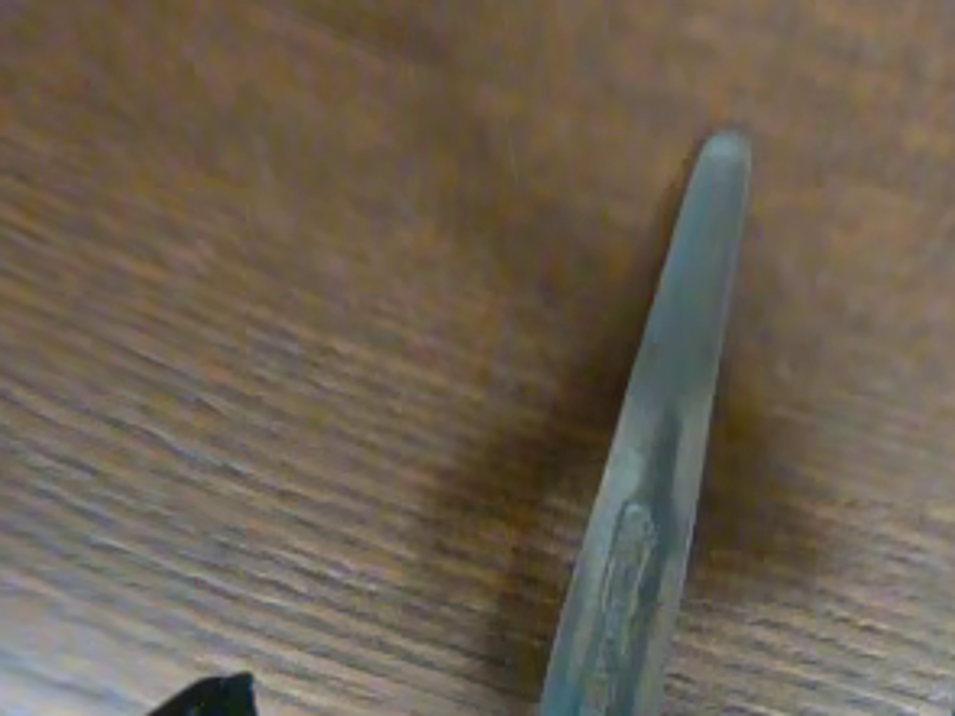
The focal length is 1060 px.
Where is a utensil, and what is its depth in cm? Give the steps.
Position in the image: (603, 678)
Endpoints: (586, 525), (687, 551)
Size in the image = sqrt((687 - 586)**2 + (551 - 525)**2) = 104 px
True size ~ 1.1 cm
Distance = focal length * true size / size in the image = 1060 * 1.1 / 104 = 11.2 cm
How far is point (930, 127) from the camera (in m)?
0.114
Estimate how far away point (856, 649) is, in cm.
11.6
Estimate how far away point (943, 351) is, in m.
0.114
